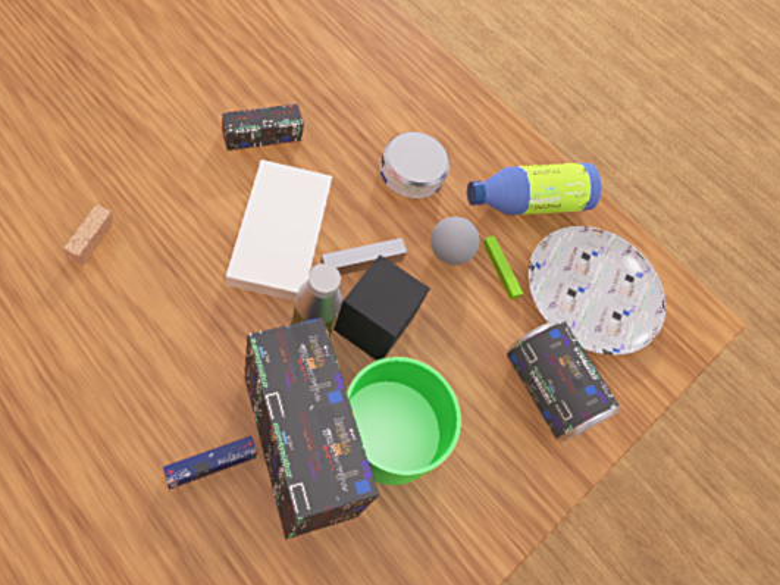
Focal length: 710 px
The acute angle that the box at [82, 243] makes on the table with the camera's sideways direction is 69 deg.
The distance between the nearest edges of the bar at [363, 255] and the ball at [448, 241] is 3.1 centimeters.
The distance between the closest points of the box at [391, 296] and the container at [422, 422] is 1.6 centimeters.
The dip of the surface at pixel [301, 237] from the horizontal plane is 0 deg.
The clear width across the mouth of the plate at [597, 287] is 16.6 centimeters.
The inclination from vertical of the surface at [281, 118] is 89 deg.
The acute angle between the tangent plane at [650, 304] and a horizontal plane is 24 deg.
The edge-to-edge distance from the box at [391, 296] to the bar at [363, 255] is 2.1 centimeters.
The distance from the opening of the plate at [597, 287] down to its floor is 1.2 centimeters.
